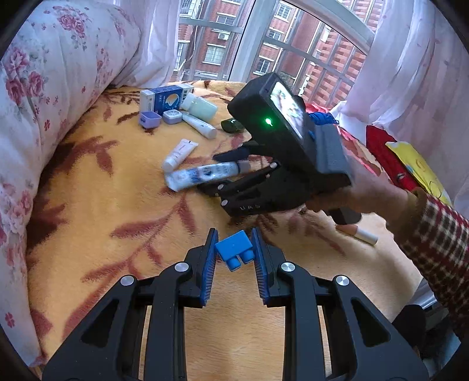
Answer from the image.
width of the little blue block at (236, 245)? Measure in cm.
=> 1.9 cm
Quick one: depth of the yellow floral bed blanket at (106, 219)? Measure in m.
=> 0.151 m
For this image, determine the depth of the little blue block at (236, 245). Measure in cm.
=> 10.1 cm
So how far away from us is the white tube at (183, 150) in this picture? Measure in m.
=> 0.239 m
